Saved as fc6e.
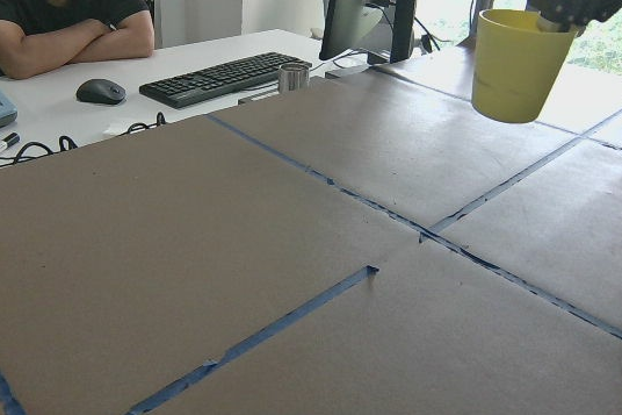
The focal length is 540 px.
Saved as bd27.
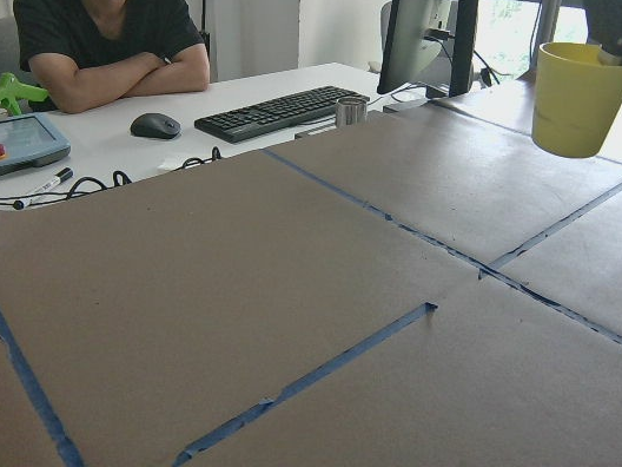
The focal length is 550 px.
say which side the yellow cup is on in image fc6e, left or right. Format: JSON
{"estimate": "right"}

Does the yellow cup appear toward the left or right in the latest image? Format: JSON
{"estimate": "right"}

